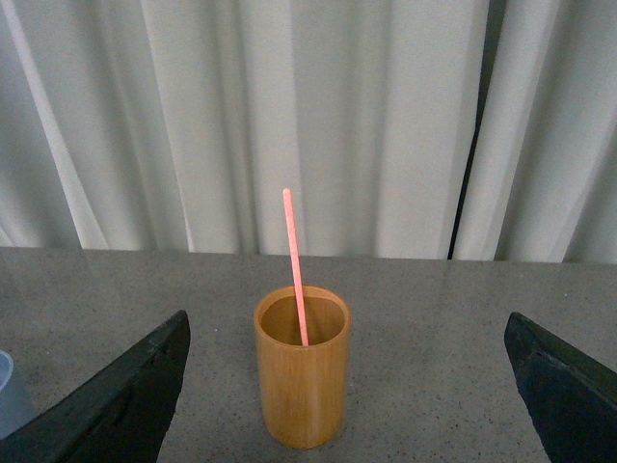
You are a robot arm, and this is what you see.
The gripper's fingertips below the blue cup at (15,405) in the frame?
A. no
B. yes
A

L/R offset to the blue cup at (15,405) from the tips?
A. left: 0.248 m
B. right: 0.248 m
A

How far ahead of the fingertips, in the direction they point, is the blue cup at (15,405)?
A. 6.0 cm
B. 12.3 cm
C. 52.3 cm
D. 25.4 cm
B

